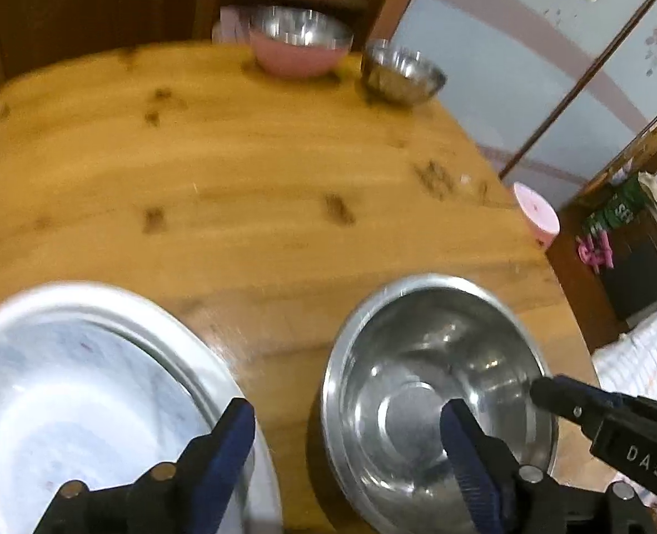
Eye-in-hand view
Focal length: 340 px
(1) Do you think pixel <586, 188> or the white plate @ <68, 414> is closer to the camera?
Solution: The white plate @ <68, 414>.
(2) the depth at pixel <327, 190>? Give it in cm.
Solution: ~27.4 centimetres.
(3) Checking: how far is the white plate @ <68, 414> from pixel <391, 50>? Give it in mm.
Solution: ~495 millimetres.
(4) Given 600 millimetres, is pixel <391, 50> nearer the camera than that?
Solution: Yep.
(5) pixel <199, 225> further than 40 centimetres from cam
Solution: Nope.
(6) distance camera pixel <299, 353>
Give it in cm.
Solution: ~19.4 centimetres.
